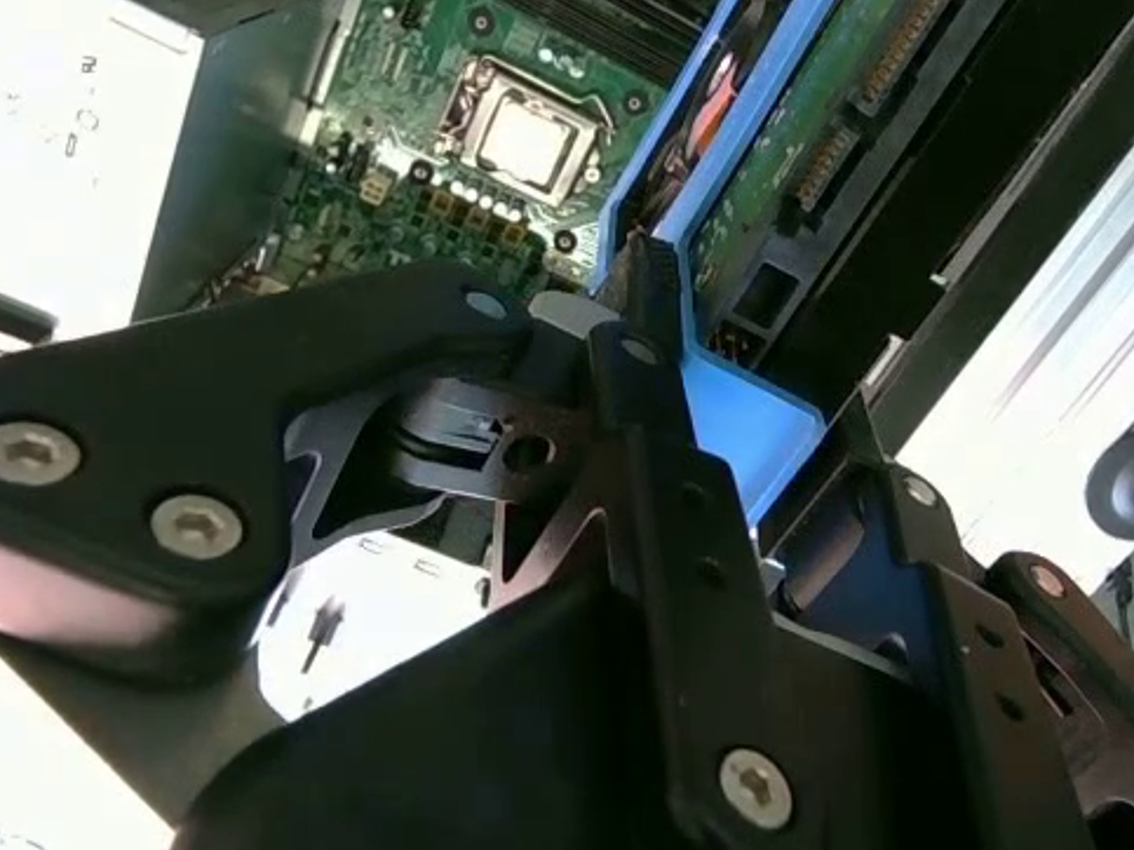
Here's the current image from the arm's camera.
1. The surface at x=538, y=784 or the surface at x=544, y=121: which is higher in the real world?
the surface at x=538, y=784
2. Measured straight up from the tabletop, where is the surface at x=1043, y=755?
about 0.388 m
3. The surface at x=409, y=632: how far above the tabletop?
about 0.000 m
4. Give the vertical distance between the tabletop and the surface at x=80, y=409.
about 0.381 m
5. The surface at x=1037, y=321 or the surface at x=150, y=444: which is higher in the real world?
the surface at x=150, y=444
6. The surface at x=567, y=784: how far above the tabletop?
about 0.400 m
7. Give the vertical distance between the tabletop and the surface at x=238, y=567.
about 0.391 m
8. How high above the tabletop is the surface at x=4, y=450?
about 0.388 m
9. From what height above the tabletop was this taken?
about 0.442 m
